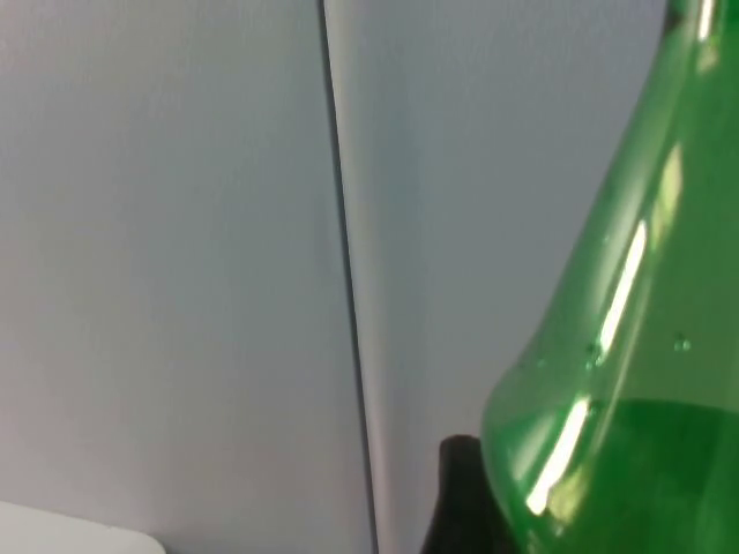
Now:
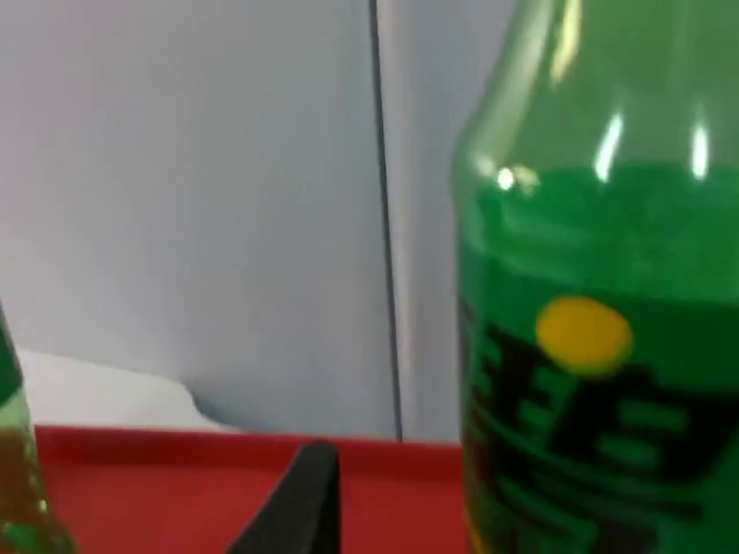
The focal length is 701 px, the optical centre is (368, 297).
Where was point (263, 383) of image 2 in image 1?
[241, 535]
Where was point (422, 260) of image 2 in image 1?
[396, 413]
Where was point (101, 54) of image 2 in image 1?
[85, 218]
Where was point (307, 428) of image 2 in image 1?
out of view
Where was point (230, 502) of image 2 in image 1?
out of view
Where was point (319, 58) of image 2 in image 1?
[293, 226]
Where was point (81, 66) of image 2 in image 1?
[65, 228]
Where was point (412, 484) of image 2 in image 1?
out of view
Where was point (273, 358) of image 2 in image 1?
[250, 509]
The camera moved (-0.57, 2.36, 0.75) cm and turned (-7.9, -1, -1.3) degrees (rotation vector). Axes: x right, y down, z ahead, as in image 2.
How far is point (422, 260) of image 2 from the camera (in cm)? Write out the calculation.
Same point in image 1: (396, 413)
Lens distortion: small
Corrected for the turn = (396, 413) rotated by (7.9, 1, 1.3) degrees = (406, 316)
Shift in y = 316 - 260 = 56 px
Pixels from centre = 316 - 297 = 19 px
Depth = (focal length · move down - pixels from centre · move ahead) / shift = (701 · 2.36 - 19 · 0.75) / 56 = (1654.36 - 14.25) / 56 = 1640.11 / 56 = 29.3 cm
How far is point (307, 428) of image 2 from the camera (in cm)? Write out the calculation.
Same point in image 1: out of view, so can't triangulate
Depth by eye ≈ 35.9 cm
